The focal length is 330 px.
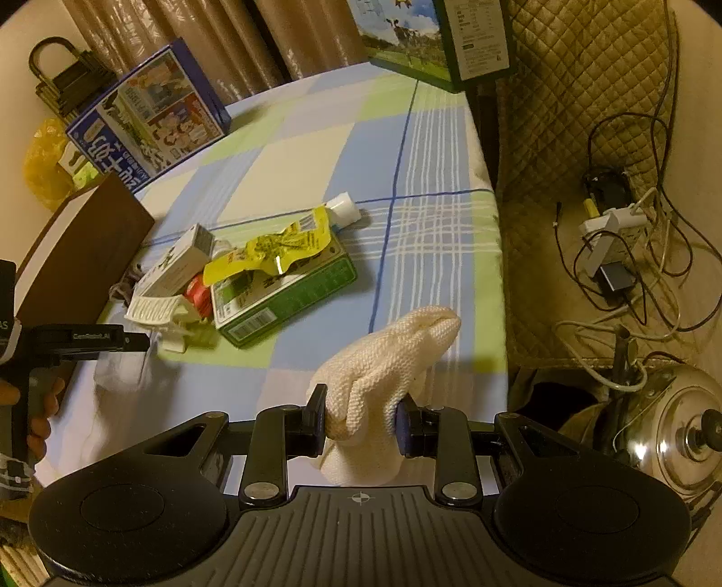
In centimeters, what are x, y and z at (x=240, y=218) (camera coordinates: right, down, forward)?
(-13.6, -10.6, 35.7)

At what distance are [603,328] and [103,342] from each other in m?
0.645

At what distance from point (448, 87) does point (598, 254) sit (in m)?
0.357

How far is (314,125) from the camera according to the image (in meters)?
0.427

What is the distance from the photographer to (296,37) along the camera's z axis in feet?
3.659

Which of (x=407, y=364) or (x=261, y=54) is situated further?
(x=261, y=54)

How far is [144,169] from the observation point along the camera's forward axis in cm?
51.7

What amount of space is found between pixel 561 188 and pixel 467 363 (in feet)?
1.957

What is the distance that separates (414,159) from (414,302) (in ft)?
0.564

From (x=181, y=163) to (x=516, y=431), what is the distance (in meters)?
0.672

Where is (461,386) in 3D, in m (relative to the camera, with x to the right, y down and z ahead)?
(0.059, 0.044, 0.189)

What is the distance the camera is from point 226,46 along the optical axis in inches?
44.61

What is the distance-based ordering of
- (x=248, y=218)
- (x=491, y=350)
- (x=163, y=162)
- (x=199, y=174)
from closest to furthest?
1. (x=491, y=350)
2. (x=248, y=218)
3. (x=199, y=174)
4. (x=163, y=162)

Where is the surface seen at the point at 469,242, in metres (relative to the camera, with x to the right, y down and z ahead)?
(0.082, -0.052, 0.242)

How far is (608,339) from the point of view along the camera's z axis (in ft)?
1.434

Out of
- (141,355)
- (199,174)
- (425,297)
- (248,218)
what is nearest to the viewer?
(425,297)

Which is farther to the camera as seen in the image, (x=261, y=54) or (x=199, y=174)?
(x=261, y=54)

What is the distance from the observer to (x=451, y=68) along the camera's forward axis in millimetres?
339

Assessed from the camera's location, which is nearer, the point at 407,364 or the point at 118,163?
the point at 407,364

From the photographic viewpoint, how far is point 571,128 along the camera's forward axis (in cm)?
48.1

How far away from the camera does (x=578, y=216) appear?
56.1cm

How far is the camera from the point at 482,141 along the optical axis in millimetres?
575

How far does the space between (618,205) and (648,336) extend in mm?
293
